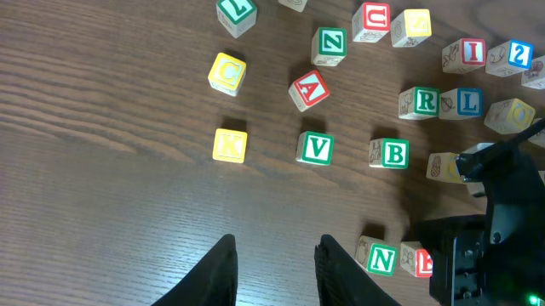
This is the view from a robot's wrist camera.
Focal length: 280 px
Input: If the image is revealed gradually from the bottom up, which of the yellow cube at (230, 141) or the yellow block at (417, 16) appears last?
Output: the yellow block
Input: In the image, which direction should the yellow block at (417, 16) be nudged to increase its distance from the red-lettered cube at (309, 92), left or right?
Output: right
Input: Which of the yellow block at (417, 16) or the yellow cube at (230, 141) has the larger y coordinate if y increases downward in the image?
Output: the yellow cube
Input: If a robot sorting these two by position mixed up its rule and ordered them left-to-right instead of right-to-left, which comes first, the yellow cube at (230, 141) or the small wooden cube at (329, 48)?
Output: the yellow cube
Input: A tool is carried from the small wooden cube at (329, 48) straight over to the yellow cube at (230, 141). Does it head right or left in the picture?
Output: left
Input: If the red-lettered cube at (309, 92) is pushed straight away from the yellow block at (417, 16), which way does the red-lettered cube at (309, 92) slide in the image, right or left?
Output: left
